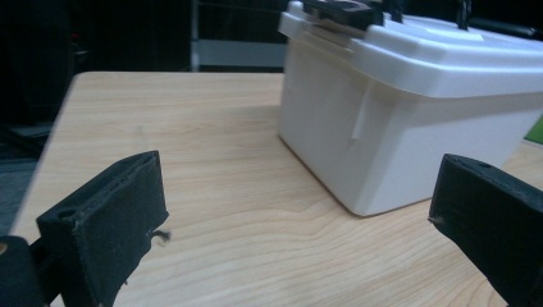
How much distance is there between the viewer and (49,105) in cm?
138.9

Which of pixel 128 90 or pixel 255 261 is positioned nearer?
pixel 255 261

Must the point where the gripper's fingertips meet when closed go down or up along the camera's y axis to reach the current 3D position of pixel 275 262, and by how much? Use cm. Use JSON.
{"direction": "down", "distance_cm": 6.9}

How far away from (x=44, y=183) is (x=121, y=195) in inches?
8.40

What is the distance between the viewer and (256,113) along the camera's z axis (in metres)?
0.39

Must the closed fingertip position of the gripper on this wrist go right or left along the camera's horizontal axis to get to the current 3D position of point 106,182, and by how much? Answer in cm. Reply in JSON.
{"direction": "left", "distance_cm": 5.1}

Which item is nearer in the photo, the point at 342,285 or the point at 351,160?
the point at 342,285

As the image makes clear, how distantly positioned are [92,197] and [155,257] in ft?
0.45

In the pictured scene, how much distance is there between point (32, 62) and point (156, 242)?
1568mm

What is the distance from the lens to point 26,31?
1213mm

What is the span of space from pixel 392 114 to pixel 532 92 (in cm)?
12.7

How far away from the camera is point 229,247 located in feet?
0.64

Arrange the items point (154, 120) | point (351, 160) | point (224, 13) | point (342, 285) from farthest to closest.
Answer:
point (224, 13) → point (154, 120) → point (351, 160) → point (342, 285)

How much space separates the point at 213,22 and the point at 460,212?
1.73 meters

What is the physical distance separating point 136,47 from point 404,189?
1647 millimetres

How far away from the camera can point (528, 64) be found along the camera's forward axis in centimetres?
19.5

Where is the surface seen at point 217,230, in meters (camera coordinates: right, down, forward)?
(-0.039, 0.058, 0.206)

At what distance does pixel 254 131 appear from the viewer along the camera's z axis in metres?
0.34

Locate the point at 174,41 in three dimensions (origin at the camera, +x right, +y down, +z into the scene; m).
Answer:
(-0.540, -0.634, 1.566)

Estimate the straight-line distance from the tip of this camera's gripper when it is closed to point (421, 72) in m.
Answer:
0.11

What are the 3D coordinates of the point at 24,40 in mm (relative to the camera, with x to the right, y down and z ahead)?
(-1091, -503, 1226)

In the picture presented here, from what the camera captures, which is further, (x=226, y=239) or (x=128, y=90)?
(x=128, y=90)

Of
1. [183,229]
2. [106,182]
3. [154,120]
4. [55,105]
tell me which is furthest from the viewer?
[55,105]

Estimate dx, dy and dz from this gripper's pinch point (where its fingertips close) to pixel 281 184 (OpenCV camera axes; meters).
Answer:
(0.000, 0.023, 0.150)

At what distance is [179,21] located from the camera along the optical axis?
4.996 feet

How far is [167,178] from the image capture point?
248 mm

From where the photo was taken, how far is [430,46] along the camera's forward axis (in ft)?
0.52
